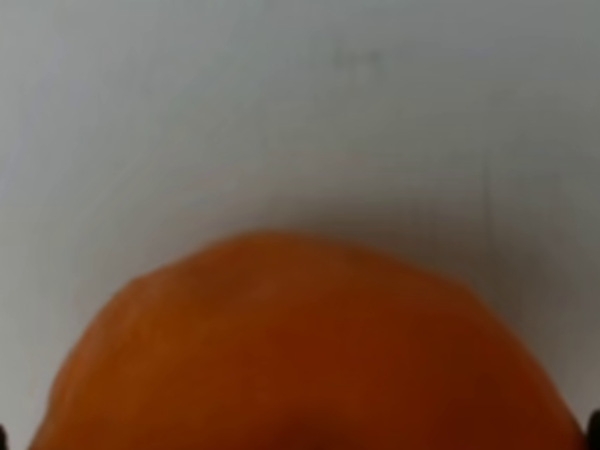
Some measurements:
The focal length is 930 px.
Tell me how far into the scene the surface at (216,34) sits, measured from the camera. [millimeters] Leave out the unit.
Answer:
139
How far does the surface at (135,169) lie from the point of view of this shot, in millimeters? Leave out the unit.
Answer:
144
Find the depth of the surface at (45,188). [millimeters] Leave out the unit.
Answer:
144
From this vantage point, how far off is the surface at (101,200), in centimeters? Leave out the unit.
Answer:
14.5
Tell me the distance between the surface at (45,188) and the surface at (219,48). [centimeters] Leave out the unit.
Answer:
3.5
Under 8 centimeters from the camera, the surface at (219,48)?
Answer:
No
